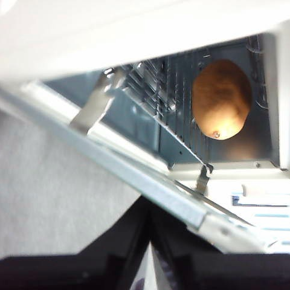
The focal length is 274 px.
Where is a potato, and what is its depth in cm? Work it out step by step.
Pixel: (221, 99)
Edges: (191, 99), (252, 99)
Size in the image = 252 - 191 = 61 px
Real size ~ 5.9 cm
Distance from the camera = focal length * real size / size in the image = 274 * 5.9 / 61 = 26.5 cm
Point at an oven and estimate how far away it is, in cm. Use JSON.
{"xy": [132, 25], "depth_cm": 10.1}
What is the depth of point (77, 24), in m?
0.112
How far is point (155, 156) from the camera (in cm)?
36.4
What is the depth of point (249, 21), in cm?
8.8
